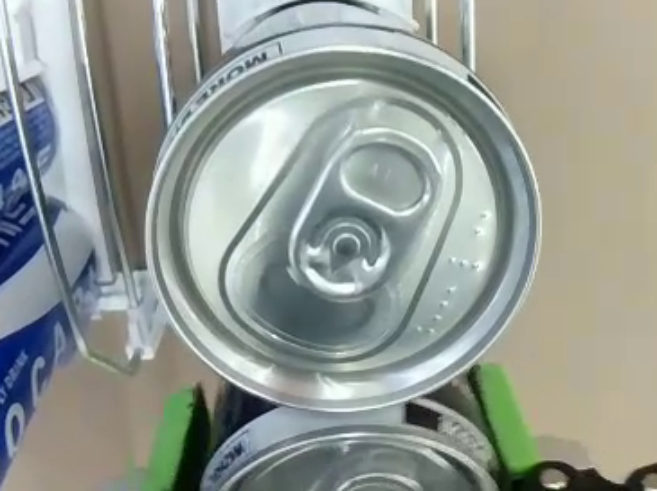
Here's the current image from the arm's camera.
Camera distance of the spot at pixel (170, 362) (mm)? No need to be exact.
266mm
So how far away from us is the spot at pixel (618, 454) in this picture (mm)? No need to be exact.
303mm
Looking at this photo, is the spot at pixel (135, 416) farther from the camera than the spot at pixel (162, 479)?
yes
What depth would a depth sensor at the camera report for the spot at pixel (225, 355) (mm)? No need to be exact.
108mm
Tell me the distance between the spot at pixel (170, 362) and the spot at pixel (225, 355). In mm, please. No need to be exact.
169mm
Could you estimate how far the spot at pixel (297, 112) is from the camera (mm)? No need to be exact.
99mm
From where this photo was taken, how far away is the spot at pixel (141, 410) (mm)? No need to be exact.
276mm
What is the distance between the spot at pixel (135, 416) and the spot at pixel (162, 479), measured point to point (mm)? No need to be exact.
172mm
